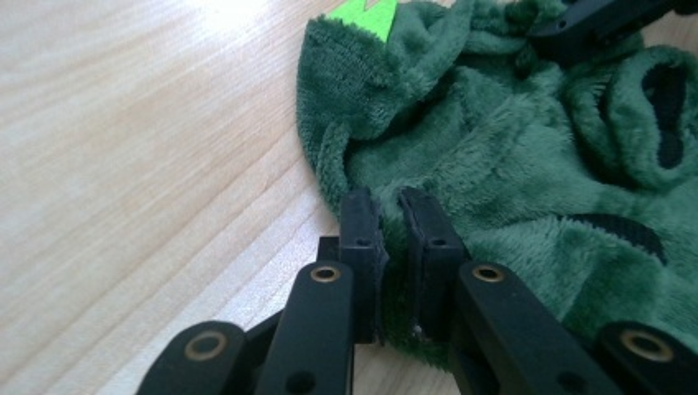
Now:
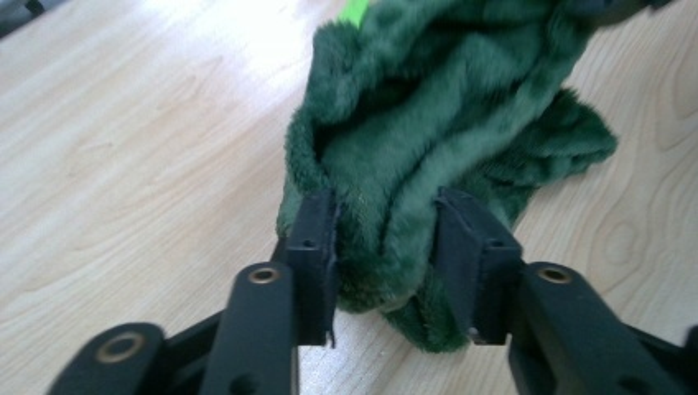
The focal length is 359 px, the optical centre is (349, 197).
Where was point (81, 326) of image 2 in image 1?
out of view
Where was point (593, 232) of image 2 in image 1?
hidden
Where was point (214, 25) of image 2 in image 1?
out of view
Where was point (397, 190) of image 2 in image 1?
moved
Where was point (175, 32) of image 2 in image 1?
out of view
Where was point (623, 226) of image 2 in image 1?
hidden
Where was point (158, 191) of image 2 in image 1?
[26, 83]
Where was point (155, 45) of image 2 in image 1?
out of view
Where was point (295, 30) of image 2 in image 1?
out of view
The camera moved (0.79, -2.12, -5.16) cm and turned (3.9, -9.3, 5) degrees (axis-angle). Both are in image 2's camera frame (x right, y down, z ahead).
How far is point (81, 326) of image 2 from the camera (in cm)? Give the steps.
Same point in image 1: out of view, so can't triangulate
Estimated depth ≈ 18.0 cm
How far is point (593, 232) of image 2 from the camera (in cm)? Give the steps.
Same point in image 1: hidden, so can't triangulate
Estimated depth ≈ 17.6 cm
